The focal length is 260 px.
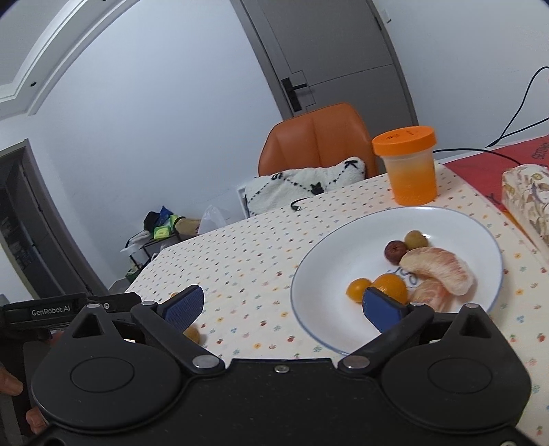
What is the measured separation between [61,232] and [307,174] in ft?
8.826

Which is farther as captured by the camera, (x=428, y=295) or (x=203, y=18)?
(x=203, y=18)

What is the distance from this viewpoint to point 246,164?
1786mm

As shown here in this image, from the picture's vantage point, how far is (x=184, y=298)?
0.117 metres

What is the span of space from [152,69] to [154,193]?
40.10 inches

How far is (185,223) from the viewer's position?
183.7 centimetres

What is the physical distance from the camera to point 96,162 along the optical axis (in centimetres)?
183.3

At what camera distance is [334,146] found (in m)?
0.905

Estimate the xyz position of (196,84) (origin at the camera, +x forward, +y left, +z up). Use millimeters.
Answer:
(1533, 597, 1000)

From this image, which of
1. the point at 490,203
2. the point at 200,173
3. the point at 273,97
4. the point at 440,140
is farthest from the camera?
the point at 200,173

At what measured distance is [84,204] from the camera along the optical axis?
2044mm

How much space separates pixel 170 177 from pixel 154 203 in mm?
305

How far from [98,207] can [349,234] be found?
2.569m

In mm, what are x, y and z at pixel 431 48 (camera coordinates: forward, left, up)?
(876, -741, 884)

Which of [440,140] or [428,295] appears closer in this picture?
[428,295]

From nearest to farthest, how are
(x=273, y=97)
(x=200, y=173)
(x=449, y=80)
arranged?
1. (x=449, y=80)
2. (x=273, y=97)
3. (x=200, y=173)

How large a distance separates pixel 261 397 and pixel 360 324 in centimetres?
19.5

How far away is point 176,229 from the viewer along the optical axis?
1830mm

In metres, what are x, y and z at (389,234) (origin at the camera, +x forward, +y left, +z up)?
(0.294, -0.131, -0.008)

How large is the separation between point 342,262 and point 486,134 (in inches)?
40.58

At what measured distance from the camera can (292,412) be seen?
0.136ft

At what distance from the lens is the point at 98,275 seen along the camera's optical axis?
7.614 feet

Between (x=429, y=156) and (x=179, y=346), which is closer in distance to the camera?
(x=179, y=346)
